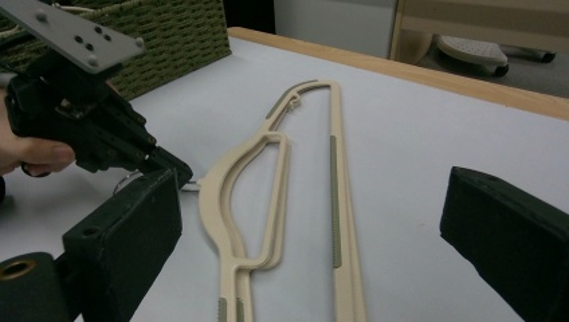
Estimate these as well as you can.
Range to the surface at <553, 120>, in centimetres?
31.2
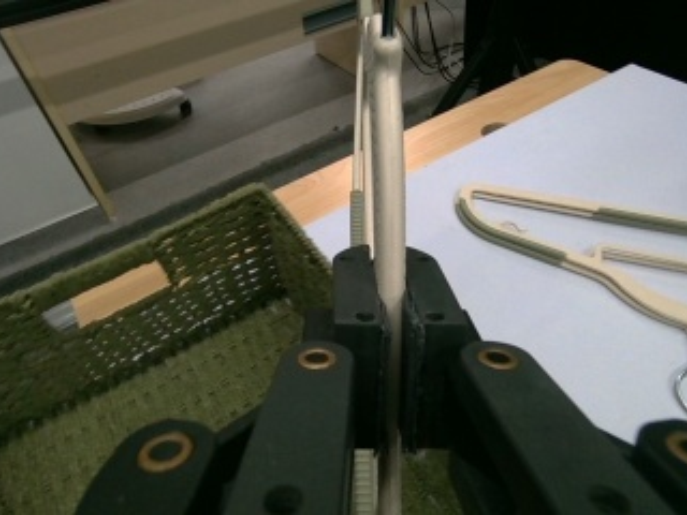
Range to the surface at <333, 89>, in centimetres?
193.4
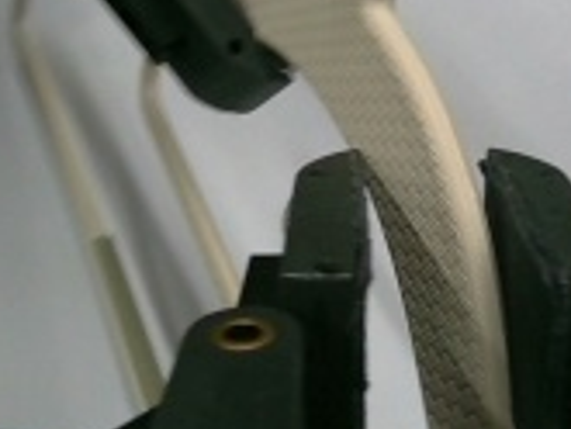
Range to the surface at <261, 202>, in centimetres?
25.4
